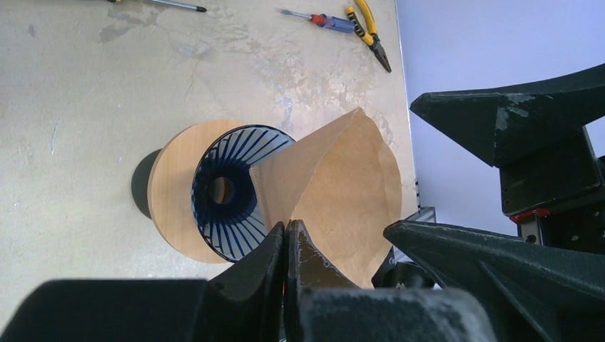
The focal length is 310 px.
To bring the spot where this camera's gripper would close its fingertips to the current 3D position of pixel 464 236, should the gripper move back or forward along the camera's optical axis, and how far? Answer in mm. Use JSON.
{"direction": "back", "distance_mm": 25}

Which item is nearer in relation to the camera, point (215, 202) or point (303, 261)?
point (303, 261)

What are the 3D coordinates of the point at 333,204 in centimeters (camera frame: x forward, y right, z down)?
(16.9, 1.4, 1.7)

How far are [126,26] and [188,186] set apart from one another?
22.2cm

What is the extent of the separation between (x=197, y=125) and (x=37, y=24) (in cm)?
20.0

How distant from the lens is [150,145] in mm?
349

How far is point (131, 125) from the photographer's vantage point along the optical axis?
33.7 centimetres

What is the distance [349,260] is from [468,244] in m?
0.070

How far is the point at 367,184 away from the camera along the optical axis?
0.577ft

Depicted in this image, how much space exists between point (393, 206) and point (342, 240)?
37 millimetres

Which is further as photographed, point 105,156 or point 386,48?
point 386,48

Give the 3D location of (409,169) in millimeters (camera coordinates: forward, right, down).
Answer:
(713, 239, -10)

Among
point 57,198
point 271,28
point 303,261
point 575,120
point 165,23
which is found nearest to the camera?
point 303,261

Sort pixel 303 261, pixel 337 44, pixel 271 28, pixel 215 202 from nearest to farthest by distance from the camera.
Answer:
1. pixel 303 261
2. pixel 215 202
3. pixel 271 28
4. pixel 337 44

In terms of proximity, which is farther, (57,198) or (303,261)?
(57,198)

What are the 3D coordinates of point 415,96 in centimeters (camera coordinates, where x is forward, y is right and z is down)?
(73.8, 26.1, -18.6)

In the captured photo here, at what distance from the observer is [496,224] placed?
0.666 m

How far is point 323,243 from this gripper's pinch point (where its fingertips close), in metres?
0.028

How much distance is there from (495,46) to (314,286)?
2.286ft

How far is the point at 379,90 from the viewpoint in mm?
631

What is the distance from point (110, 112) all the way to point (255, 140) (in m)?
0.199

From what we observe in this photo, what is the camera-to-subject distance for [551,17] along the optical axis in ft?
1.724

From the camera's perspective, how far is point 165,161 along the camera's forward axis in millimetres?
225

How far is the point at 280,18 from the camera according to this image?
1.530 feet

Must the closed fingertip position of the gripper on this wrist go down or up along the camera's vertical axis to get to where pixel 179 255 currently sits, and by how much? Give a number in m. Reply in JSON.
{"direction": "down", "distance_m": 0.076}

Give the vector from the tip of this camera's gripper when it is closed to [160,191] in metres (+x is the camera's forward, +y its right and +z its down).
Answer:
(0.075, -0.099, -0.011)

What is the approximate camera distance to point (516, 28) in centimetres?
56.6
